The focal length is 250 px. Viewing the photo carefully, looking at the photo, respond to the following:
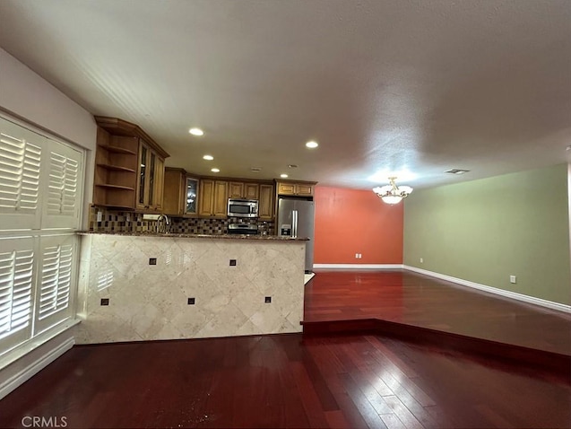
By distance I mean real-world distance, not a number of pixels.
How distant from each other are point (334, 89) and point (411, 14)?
730mm

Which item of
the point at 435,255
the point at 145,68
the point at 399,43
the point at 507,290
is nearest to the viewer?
the point at 399,43

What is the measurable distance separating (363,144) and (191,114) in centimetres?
202

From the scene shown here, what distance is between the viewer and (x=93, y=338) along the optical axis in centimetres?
255

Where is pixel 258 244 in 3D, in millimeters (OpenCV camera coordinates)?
(-314, 351, 2903)

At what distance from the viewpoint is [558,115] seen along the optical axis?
7.21ft

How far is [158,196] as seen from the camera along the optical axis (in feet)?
12.7

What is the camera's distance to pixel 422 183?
5.53 metres

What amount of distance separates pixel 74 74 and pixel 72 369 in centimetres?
236

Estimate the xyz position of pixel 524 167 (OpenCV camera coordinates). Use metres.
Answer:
(3.77, -0.74, 3.91)

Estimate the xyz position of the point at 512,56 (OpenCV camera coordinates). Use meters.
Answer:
(1.36, -0.95, 1.49)

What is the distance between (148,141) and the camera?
10.5 ft

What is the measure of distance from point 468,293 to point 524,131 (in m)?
3.13

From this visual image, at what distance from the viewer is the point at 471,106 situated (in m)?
2.10

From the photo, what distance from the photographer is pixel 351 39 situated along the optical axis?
4.59 feet

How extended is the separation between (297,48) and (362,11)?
0.41 m

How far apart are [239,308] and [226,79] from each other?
2.29m

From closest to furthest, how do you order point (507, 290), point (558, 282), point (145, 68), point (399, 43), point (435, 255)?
point (399, 43) < point (145, 68) < point (558, 282) < point (507, 290) < point (435, 255)

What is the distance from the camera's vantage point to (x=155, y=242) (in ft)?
8.82

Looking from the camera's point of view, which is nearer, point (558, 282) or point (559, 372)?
point (559, 372)

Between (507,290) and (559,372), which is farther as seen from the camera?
(507,290)

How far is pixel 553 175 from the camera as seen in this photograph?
3773mm

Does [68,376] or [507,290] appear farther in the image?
[507,290]
